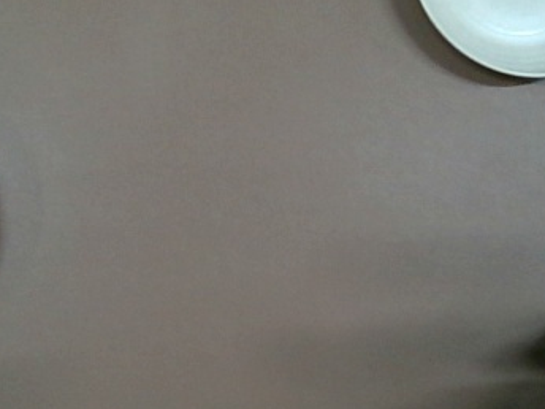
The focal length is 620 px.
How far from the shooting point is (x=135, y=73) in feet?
1.58

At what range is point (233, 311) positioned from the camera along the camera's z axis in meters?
0.49

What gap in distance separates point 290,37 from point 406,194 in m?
0.16

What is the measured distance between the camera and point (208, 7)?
0.49 metres

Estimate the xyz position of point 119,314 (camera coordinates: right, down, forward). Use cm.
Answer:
(-12.2, 8.7, 47.6)

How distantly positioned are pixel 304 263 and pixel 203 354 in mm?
109

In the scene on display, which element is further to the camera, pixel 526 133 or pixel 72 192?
pixel 526 133

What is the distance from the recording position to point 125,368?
1.561 feet

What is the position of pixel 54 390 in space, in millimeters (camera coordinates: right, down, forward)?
(-173, 148, 468)

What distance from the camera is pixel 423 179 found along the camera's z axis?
509 millimetres

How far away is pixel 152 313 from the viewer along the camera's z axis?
1.572 feet

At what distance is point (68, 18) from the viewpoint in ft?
1.56

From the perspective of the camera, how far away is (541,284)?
520 mm

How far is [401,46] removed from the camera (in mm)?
508

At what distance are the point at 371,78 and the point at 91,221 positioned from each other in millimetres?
251

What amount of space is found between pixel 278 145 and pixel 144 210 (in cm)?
11.8

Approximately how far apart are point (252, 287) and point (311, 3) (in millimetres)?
231

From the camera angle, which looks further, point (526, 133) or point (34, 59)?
point (526, 133)

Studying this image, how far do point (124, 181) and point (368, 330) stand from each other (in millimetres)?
229

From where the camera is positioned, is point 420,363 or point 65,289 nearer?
point 65,289

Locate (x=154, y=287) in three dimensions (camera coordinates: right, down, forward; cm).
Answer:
(-9.4, 6.6, 48.0)
